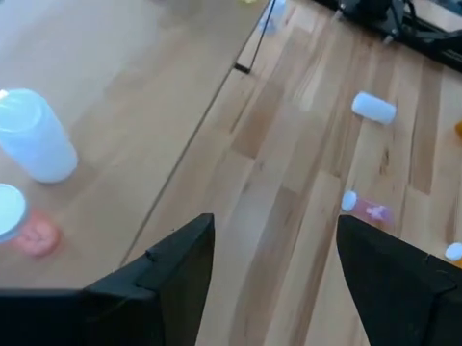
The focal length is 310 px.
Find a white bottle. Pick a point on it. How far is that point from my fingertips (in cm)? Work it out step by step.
Where the fingertips would meet: pixel (282, 230), depth ~ 11.0 cm
White bottle: pixel (21, 123), depth ~ 16.1 cm
Forward = object depth - fingertip depth = 16.1 - 11.0 = 5.1 cm
Right of the fingertips ~ -13.1 cm
Down from the fingertips ~ -4.6 cm
Distance = sqrt(forward**2 + right**2 + down**2) = sqrt(5.1**2 + (-13.1)**2 + (-4.6)**2) = 14.8 cm
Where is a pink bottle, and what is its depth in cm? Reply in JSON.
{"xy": [373, 212], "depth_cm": 42.4}
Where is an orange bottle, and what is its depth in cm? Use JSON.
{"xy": [461, 258], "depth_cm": 41.7}
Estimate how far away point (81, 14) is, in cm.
27.3
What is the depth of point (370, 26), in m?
0.582
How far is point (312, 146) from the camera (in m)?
0.455
